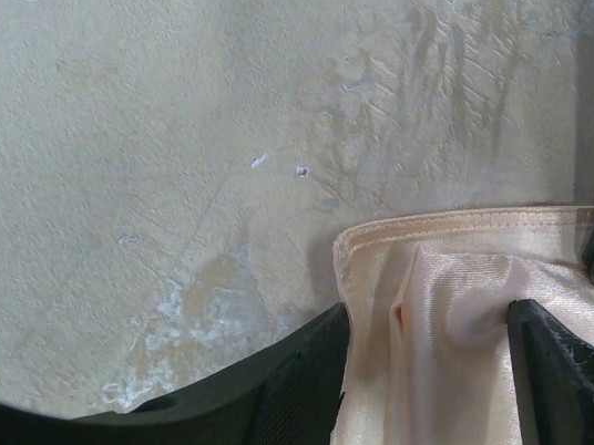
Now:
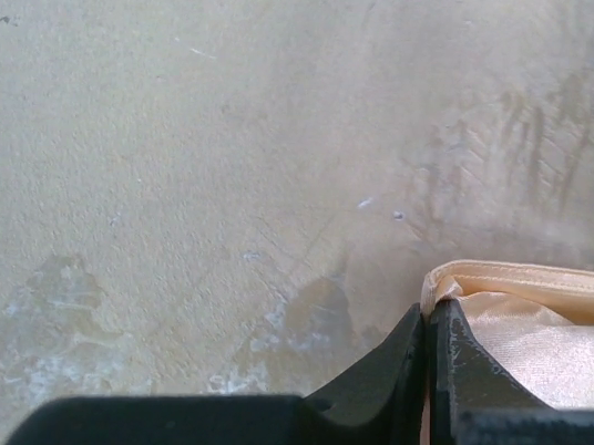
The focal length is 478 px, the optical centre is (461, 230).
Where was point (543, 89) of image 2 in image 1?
[458, 0]
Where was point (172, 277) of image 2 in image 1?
[32, 277]
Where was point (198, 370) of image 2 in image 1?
[88, 379]
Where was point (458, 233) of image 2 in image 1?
[376, 183]
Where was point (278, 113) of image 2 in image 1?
[131, 63]
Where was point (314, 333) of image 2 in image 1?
[221, 320]
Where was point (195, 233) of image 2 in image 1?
[52, 221]
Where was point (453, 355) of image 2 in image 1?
on the gripper
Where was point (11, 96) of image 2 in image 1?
out of view
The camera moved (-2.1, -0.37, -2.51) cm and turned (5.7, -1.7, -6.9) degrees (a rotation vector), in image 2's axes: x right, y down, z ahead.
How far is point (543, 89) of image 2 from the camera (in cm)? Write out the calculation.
Match in image 1: (458, 0)
Lens distortion: small
With the camera's turn undone = (458, 0) rotated by (-5.7, 1.7, 6.9) degrees = (496, 58)
Parallax in x = 496 - 543 = -47 px
Pixels from centre = 496 - 461 = 35 px
Depth = (focal length * move right - pixels from centre * move ahead) / parallax = (478 * (-2.1) - 35 * (-2.51)) / (-47) = (-1003.8 - (-87.85)) / (-47) = -915.95 / (-47) = 19.5 cm
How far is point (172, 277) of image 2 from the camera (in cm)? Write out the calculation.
Match in image 1: (32, 277)
Lens distortion: too large to triangulate
Depth ~ 16.2 cm
